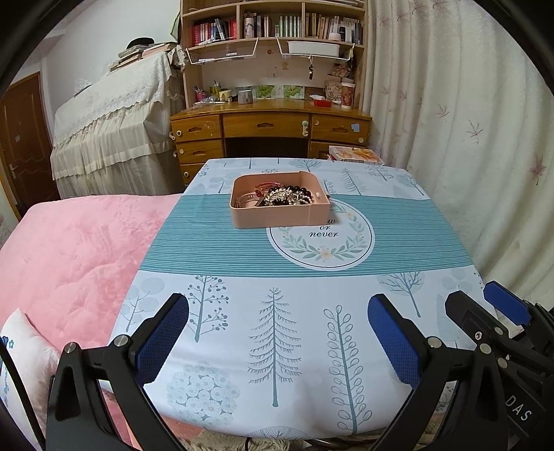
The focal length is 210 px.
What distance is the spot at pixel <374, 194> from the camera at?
48.0 centimeters
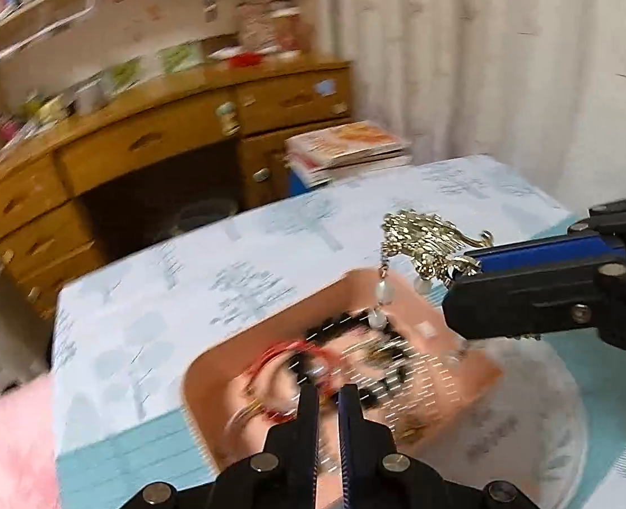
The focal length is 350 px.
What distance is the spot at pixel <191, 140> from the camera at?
85.2 centimeters
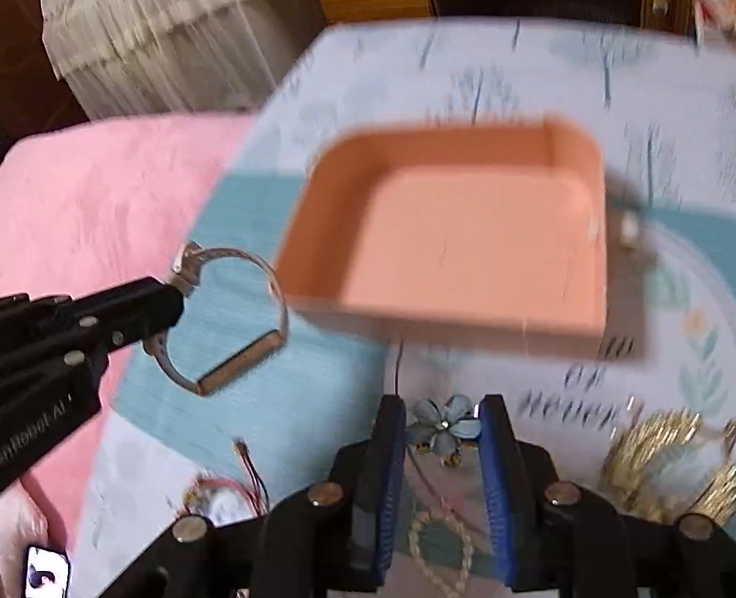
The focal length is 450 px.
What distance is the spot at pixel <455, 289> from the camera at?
25.4 centimeters
